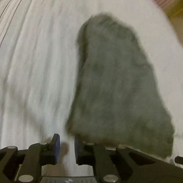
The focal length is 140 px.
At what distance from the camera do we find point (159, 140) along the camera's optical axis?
12.48 inches

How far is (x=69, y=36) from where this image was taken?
0.948ft

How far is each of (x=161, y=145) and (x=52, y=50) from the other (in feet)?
1.103

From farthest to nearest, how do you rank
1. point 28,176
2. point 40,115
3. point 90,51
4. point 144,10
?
1. point 144,10
2. point 90,51
3. point 40,115
4. point 28,176

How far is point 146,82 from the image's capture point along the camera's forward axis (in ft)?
1.227

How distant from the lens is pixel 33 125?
0.568 ft

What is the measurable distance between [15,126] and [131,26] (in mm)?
582

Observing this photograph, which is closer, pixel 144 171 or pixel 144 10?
pixel 144 171

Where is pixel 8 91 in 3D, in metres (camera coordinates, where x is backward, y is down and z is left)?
(-0.166, -0.002, 0.108)

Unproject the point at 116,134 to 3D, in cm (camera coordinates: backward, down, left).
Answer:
(-24.7, 7.6, -4.6)

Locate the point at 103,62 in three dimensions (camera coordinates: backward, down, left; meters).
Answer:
(-0.300, -0.061, -0.026)

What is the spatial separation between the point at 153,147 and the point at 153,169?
0.274 metres

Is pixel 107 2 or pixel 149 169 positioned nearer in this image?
pixel 149 169

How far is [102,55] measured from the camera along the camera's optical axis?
310 mm

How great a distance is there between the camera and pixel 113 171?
0.217 ft

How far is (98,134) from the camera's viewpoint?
8.87 inches

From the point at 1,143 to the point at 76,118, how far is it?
11.5 centimetres

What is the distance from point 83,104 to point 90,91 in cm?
2.9

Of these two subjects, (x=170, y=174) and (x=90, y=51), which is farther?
(x=90, y=51)

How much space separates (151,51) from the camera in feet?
1.847

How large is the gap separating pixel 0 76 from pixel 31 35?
0.103 meters

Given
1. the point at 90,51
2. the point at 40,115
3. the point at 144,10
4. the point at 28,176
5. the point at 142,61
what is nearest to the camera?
the point at 28,176

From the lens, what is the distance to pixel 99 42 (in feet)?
1.048
